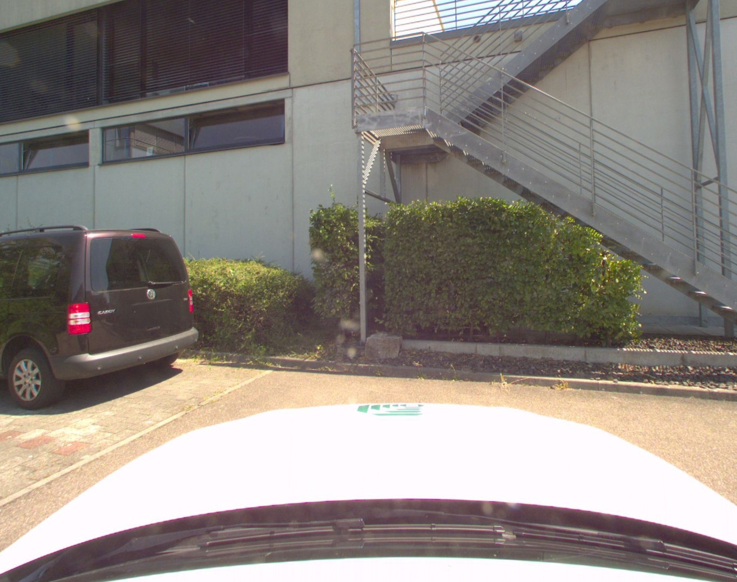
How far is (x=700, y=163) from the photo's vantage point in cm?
617

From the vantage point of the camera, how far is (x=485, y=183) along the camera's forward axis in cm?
738

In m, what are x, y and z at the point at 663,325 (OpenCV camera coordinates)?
(4.55, 0.52, 6.30)

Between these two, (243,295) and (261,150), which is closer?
(243,295)

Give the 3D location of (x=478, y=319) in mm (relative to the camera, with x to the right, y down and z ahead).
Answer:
(1456, 366, 5472)

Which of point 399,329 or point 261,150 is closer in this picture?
point 399,329

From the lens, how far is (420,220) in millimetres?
5480

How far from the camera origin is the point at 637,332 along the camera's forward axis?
542 cm

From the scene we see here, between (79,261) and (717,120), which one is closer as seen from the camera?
(79,261)

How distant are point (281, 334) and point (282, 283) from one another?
0.84 metres

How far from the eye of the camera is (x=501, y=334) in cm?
598

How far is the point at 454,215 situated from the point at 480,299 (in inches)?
44.6

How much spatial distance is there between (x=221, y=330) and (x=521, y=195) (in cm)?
492

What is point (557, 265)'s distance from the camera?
4.95 m

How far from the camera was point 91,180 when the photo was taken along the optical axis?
1065 cm

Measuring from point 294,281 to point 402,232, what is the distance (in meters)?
2.24

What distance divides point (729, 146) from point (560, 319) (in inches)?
167

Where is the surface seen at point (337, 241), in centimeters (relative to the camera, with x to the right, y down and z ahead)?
(-44, -72, 598)

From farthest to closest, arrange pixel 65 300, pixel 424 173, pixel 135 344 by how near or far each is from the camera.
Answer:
pixel 424 173, pixel 135 344, pixel 65 300

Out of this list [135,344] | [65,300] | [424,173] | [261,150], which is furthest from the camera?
[261,150]

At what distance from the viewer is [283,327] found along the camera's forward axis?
6.39 metres

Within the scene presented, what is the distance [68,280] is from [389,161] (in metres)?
5.42

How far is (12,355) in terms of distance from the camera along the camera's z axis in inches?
184
